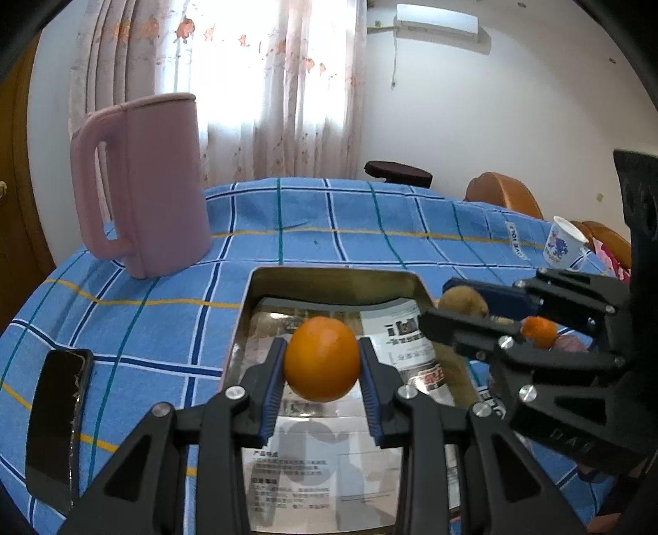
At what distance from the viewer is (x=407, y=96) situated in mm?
1870

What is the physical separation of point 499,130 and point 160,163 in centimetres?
270.2

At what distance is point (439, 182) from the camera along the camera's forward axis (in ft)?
7.186

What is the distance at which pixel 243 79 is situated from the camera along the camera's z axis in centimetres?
87.1

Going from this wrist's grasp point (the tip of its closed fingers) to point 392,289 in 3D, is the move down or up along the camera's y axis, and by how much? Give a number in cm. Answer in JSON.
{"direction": "up", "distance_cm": 2.7}

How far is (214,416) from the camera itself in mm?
64

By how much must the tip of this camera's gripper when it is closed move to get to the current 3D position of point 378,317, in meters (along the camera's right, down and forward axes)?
(0.054, -0.001, 0.099)

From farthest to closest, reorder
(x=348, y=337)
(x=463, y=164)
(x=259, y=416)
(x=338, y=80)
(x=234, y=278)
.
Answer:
(x=463, y=164)
(x=338, y=80)
(x=234, y=278)
(x=348, y=337)
(x=259, y=416)

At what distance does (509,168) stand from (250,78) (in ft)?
7.770

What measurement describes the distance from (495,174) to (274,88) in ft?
4.696

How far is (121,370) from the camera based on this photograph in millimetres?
151

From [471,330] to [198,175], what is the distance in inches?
12.57

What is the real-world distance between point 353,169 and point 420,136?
78.2cm

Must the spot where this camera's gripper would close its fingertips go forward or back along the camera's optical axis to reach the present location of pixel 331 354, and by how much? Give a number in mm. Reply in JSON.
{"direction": "back", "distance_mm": 34}

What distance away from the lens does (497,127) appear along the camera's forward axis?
162.5 cm

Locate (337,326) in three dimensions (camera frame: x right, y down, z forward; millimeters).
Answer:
(7, 19, 108)

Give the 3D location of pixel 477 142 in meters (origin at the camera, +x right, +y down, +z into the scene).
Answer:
(1.508, -1.346, 1.808)

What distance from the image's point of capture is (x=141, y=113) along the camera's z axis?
0.160 meters

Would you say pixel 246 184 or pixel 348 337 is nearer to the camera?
pixel 348 337

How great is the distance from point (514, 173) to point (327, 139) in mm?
1860

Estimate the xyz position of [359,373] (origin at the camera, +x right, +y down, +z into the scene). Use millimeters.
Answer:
(16, 40, 103)

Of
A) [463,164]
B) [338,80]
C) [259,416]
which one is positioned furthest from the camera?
[463,164]

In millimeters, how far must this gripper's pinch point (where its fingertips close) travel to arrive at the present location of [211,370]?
98

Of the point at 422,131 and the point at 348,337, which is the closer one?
the point at 348,337

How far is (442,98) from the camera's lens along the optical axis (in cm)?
173.0

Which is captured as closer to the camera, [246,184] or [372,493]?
[372,493]

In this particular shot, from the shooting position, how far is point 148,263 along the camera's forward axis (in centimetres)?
24.8
